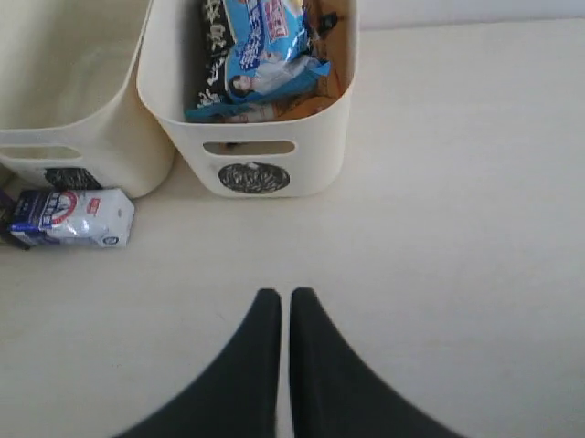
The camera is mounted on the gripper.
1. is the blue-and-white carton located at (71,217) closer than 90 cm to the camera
Yep
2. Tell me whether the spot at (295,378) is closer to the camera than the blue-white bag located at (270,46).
Yep
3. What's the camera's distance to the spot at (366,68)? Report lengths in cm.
53.6 cm
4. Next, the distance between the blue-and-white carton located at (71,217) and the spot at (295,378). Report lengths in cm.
39.7 cm
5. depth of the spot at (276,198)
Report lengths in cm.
47.2 cm
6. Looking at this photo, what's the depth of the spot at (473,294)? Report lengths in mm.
405 mm
